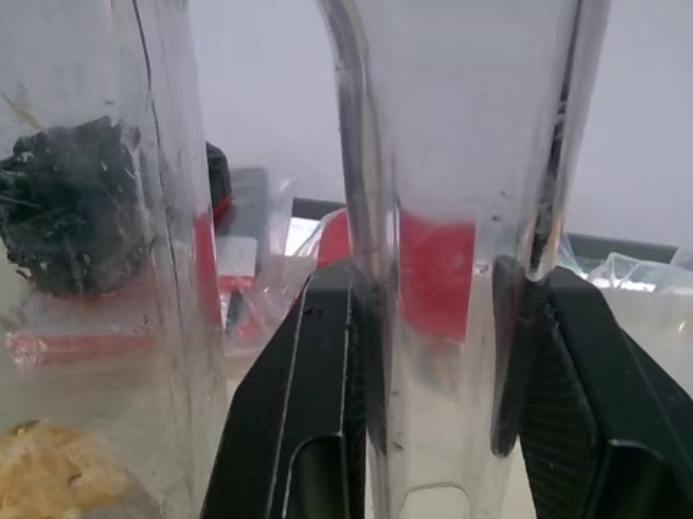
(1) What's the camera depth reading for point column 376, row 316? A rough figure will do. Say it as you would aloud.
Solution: Three inches.
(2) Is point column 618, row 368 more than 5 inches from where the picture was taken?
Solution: No.
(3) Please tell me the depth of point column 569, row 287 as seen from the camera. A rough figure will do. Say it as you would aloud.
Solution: Three inches.
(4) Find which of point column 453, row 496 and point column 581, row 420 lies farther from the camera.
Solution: Point column 453, row 496.
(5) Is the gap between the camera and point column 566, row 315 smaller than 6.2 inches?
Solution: Yes.
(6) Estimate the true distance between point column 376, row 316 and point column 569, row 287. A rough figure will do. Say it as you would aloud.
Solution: One inch.
